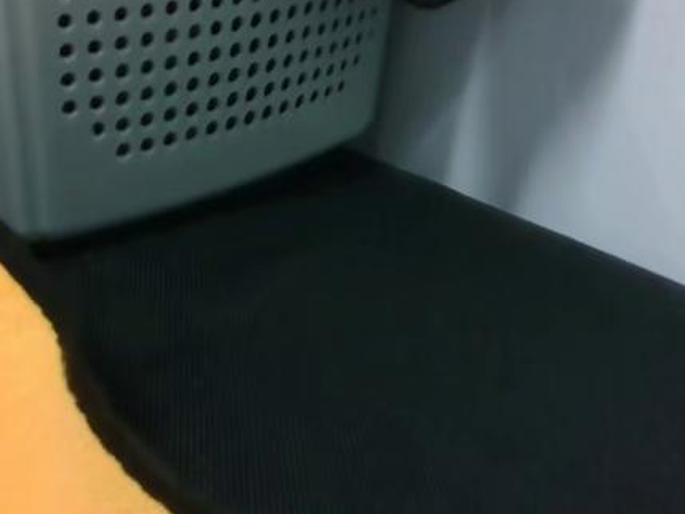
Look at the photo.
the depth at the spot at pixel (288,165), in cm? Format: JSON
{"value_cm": 43.4}
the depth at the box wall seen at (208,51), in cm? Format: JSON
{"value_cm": 36.6}
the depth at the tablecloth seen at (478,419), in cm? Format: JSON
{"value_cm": 29.5}
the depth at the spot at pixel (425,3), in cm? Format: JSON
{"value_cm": 36.3}
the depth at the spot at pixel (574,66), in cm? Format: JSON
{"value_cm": 41.7}
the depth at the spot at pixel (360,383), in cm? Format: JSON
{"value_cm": 30.5}
